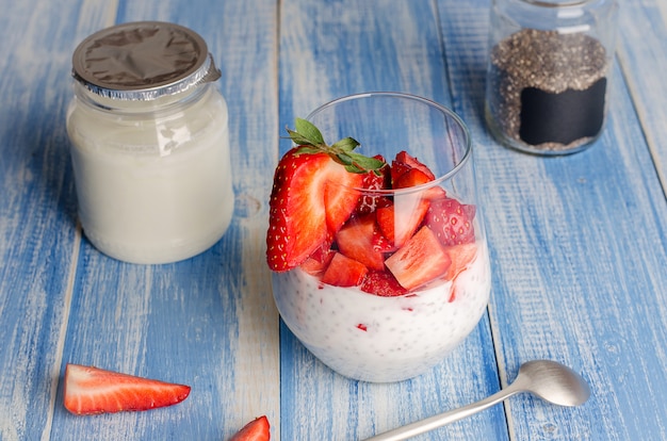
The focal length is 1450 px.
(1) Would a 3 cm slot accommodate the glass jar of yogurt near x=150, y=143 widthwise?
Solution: no
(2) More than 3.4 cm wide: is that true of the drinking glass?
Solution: yes
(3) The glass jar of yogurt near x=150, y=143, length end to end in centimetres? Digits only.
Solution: 9.5
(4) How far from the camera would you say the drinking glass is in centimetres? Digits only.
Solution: 49.2
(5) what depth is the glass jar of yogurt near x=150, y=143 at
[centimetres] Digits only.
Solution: 56.9
